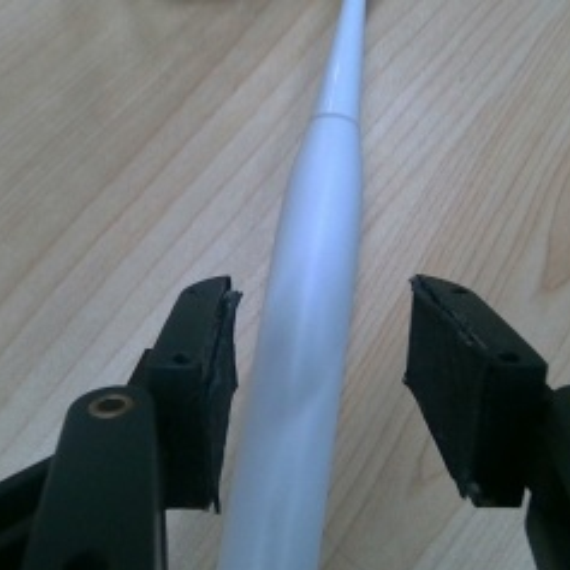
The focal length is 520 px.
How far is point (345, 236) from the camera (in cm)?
14.9
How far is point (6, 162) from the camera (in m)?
0.17
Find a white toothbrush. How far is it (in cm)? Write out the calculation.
Pixel: (306, 337)
Opposite edges: (268, 285), (351, 297)
Apparent size = sqrt((351 - 268)^2 + (297 - 285)^2) = 84 px
True size ≈ 2.4 cm
Distance from the camera = focal length * true size / apparent size = 520 * 2.4 / 84 = 14.9 cm
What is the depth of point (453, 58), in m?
0.18
